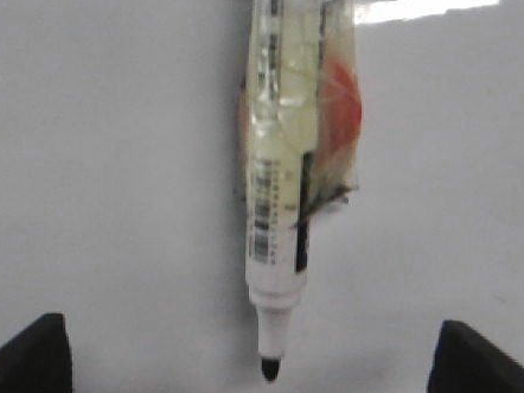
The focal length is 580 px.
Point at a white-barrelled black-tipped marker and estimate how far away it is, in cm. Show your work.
Location: (276, 169)
Opposite edges: (244, 153), (314, 157)
Size in the image = sqrt((314 - 244)^2 + (157 - 153)^2) = 70 px
Actual size ≈ 1.6 cm
Depth = focal length * actual size / size in the image = 580 * 1.6 / 70 = 13.3 cm
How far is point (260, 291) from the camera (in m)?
0.138
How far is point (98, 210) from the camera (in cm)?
15.2
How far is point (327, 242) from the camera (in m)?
0.155
